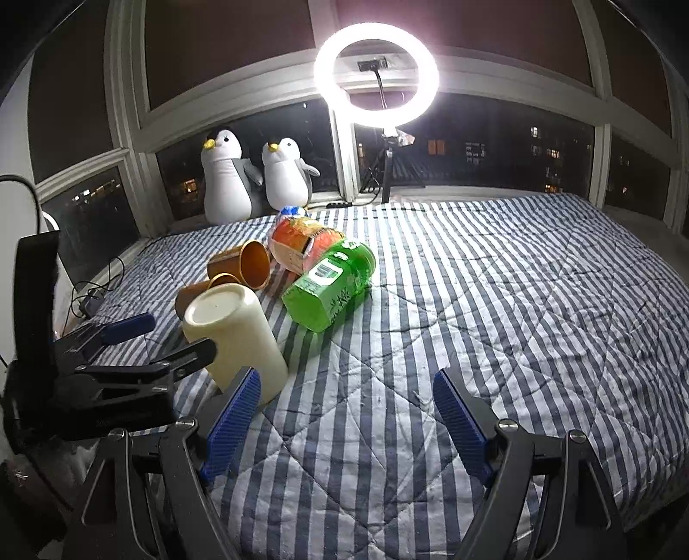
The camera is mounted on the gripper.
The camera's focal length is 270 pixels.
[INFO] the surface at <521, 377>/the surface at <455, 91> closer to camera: the surface at <521, 377>
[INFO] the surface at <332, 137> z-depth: 64.9 centimetres
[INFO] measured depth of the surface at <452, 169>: 69.0 centimetres
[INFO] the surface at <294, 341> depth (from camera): 28.9 centimetres
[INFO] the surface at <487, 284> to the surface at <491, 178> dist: 57.1 centimetres
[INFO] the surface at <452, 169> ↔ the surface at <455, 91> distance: 25.2 centimetres
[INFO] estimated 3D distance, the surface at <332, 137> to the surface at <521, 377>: 71.7 centimetres
